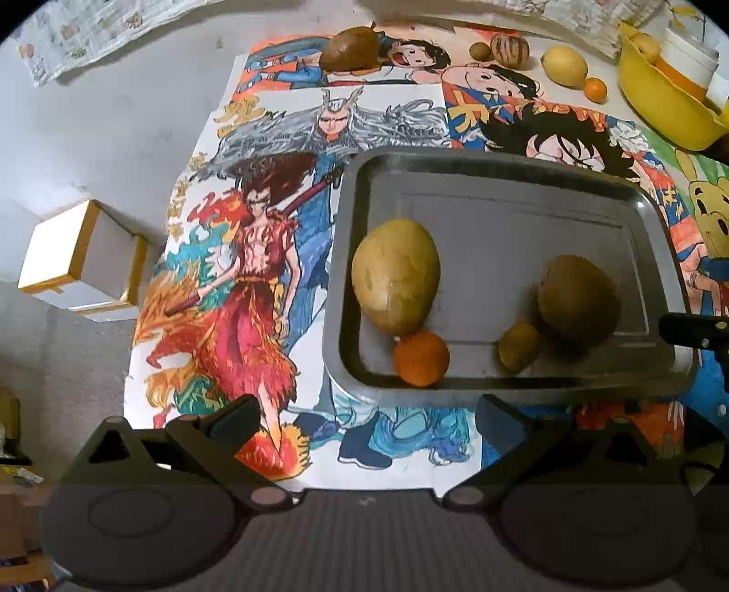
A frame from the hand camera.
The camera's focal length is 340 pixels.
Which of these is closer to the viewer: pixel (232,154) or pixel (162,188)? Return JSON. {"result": "pixel (232,154)"}
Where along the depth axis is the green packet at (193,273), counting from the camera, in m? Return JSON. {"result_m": null}
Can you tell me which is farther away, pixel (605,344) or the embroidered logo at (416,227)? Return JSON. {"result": null}
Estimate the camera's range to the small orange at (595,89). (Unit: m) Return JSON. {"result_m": 0.276}
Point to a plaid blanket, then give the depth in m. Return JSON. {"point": null, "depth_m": null}
